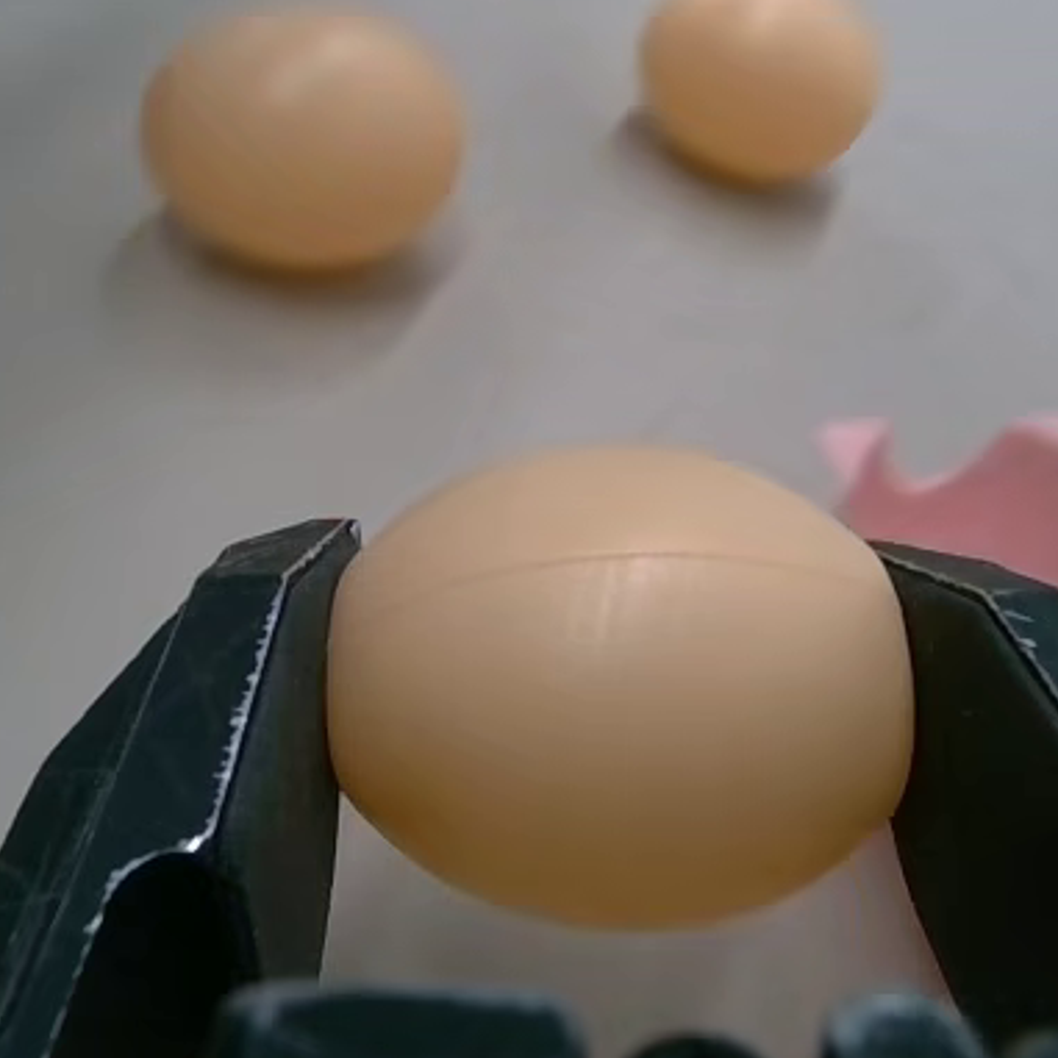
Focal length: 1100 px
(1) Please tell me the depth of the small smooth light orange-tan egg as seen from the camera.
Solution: I'd estimate 0.075 meters.
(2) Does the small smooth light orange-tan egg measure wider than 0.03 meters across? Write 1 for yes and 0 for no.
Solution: 1
